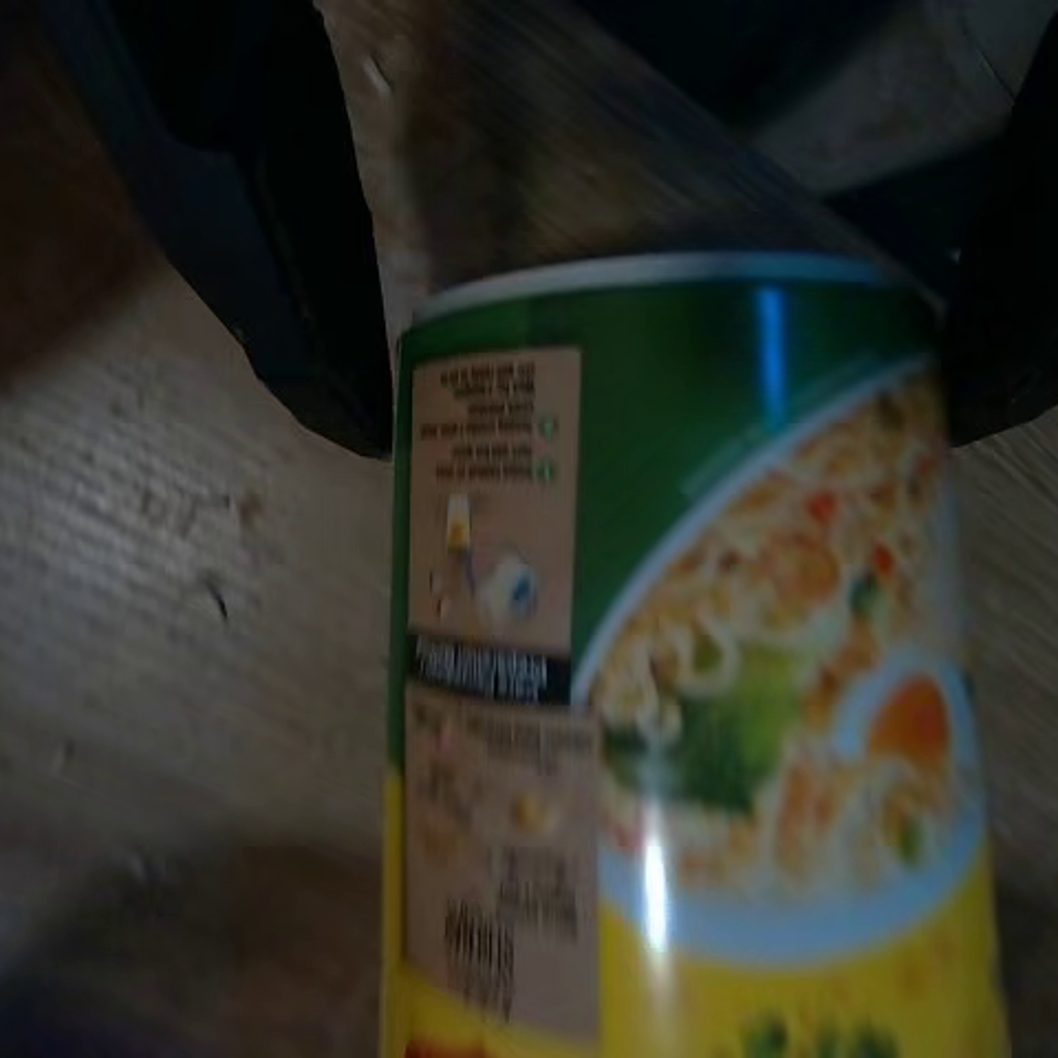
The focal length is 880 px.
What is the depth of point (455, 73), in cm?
12.1
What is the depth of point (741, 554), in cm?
8.2
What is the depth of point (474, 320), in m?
0.089
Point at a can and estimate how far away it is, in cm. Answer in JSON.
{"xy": [688, 810], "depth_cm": 8.1}
